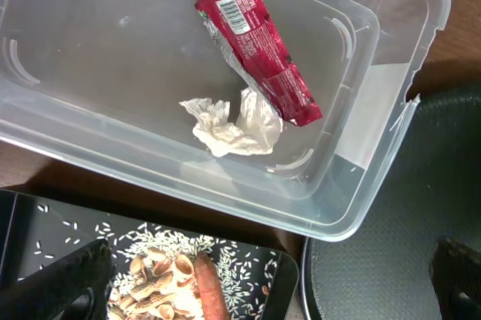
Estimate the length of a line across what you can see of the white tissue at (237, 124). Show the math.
Actual size: about 7.4 cm
Opposite edges: (194, 133), (279, 116)
Size in pixels = sqrt((279 - 194)^2 + (133 - 116)^2) = 87 px
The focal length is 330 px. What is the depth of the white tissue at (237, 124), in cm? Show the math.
Distance = focal length * actual size / size in pixels = 330 * 7.4 / 87 = 28.1 cm
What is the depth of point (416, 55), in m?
0.21
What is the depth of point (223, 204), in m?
0.24
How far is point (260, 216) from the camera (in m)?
0.23
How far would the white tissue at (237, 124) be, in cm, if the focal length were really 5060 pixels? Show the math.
Distance = focal length * actual size / size in pixels = 5060 * 7.4 / 87 = 430.4 cm
